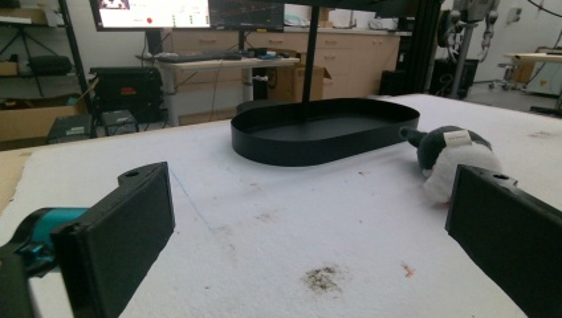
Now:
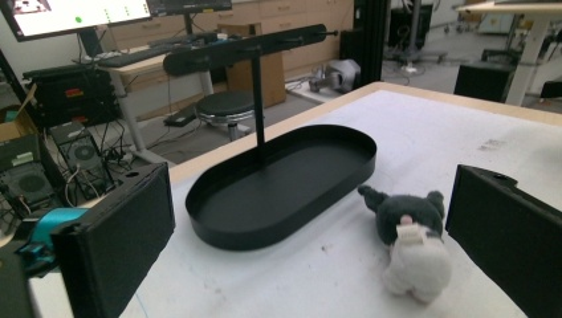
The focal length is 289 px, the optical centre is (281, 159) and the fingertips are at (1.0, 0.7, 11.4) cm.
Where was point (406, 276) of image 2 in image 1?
[451, 174]
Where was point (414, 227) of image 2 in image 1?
[462, 132]
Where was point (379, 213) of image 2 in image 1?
[423, 142]
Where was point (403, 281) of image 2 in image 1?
[447, 181]
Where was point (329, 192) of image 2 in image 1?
[370, 132]
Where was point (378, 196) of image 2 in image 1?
[421, 134]
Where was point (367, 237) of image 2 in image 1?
[406, 172]
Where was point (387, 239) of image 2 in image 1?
[429, 162]
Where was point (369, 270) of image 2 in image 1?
[407, 191]
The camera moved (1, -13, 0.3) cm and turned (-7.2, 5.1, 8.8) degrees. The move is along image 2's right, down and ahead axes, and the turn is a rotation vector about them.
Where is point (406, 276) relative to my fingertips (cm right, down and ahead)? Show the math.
Match in image 1: (451, 174)
Lens distortion: small
Without the rotation = (451, 174) rotated by (7.2, -5.1, -8.8) degrees = (417, 115)
Parallax in y = 115 - 276 = -161 px
Pixels from centre = 115 - 159 = -44 px
Depth = (focal length * move down - pixels from centre * move ahead) / parallax = (289 * (-13) - (-44) * 0.3) / (-161) = (-3757 - (-13.2)) / (-161) = -3743.8 / (-161) = 23.3 cm
Right of the camera = (x - centre x) * depth / focal length = (406 - 281) * 23.3 / 289 = 10.1 cm
Down from the camera = (y - centre y) * depth / focal length = (276 - 159) * 23.3 / 289 = 9.4 cm
From the fingertips = (right, down, depth) - fingertips = (10.1, 9.4, 23.3) - (1.0, 0.7, 11.4) = (9.1, 8.7, 11.9) cm
Between the fingers? no
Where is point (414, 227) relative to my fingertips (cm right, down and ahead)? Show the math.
Match in image 1: (462, 132)
Lens distortion: small
Without the rotation = (462, 132) rotated by (7.2, -5.1, -8.8) degrees = (423, 72)
Parallax in y = 72 - 227 = -155 px
Pixels from centre = 72 - 159 = -87 px
Depth = (focal length * move down - pixels from centre * move ahead) / parallax = (289 * (-13) - (-87) * 0.3) / (-155) = (-3757 - (-26.1)) / (-155) = -3730.9 / (-155) = 24.1 cm
Right of the camera = (x - centre x) * depth / focal length = (414 - 281) * 24.1 / 289 = 11.1 cm
Down from the camera = (y - centre y) * depth / focal length = (227 - 159) * 24.1 / 289 = 5.7 cm
From the fingertips = (right, down, depth) - fingertips = (11.1, 5.7, 24.1) - (1.0, 0.7, 11.4) = (10.1, 5.0, 12.7) cm
Between the fingers? no
